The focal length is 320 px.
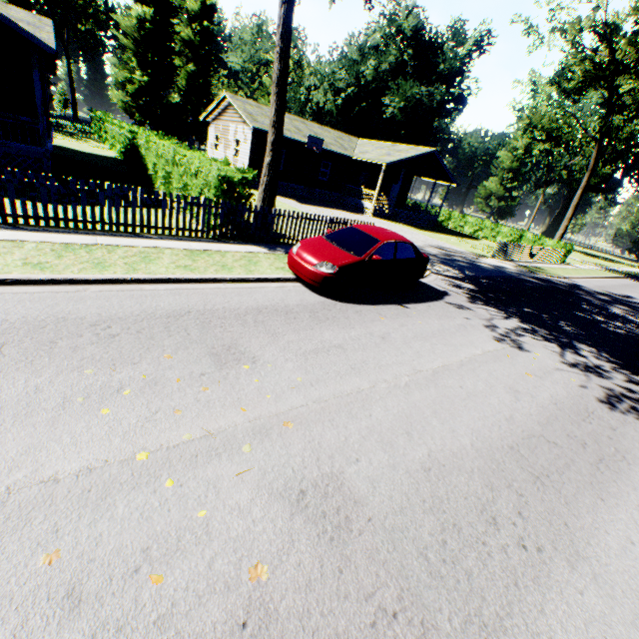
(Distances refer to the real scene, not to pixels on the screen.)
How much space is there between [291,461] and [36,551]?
2.12 metres

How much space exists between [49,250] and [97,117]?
145 ft

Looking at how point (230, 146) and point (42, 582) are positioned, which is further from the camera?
point (230, 146)

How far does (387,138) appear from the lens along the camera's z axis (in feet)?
145

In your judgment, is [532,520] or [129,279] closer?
[532,520]

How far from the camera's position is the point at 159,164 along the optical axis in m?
15.3

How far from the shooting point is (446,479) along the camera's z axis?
3.80 metres

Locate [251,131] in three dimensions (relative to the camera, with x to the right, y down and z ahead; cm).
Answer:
(-534, -1469, 2494)

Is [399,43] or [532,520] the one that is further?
[399,43]

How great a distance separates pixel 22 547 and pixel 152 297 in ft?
14.9

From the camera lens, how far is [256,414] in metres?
4.03

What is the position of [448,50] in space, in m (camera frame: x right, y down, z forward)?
(15.81, -32.90, 39.06)

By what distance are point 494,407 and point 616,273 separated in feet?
138

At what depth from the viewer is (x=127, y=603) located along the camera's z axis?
2.19 meters

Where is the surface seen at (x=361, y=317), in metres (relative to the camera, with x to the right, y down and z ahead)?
(1.02, -0.06, 7.68)

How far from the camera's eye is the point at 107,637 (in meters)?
2.03

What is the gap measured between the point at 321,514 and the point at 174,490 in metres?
1.40

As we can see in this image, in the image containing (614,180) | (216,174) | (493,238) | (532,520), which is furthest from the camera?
(614,180)

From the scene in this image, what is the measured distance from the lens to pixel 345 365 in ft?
18.2

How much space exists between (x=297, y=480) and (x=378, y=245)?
690 centimetres

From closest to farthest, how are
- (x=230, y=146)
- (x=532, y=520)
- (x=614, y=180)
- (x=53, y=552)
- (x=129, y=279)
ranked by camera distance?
(x=53, y=552) < (x=532, y=520) < (x=129, y=279) < (x=230, y=146) < (x=614, y=180)

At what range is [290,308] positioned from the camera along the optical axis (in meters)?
7.20

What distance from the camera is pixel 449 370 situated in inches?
246
